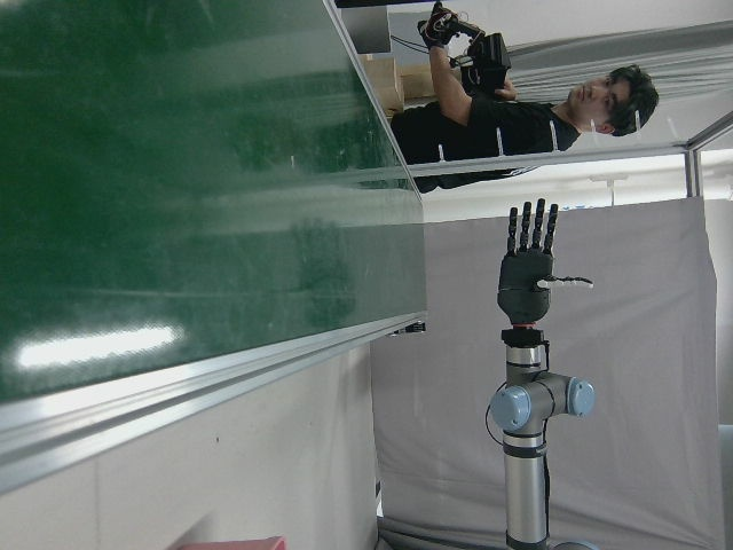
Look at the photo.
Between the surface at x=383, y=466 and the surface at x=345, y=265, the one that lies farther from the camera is the surface at x=383, y=466.
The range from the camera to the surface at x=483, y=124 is 1.66 m.
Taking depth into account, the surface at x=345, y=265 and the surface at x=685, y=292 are 1.30 m apart.
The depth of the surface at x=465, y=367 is 1.50 m.
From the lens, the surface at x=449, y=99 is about 1.68 m away.
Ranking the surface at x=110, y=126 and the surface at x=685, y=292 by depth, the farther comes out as the surface at x=685, y=292.
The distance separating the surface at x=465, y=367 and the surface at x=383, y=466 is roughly 0.38 m.
